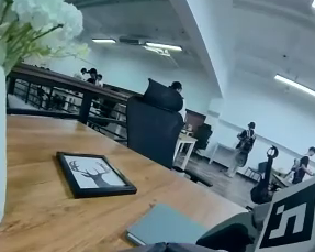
Which is closer to where the photo was taken from, point (196, 51) or point (237, 232)? Tell me briefly. Point (237, 232), it seems.
the depth at point (211, 51), in m? Roughly is fine. Tell me briefly. Around 2.8 m.
How much more depth does point (289, 138) have than point (278, 245), in m? Roughly is fine. Tell me briefly. Around 4.3 m deeper.
What's the distance between point (211, 51) and point (278, 245), in m? Roughly is fine. Tell me briefly. The distance is about 3.2 m.
From where this photo was taken, how far away is point (57, 47), in m? Roughly is fine. Tell me briefly. I'd say 0.2 m.
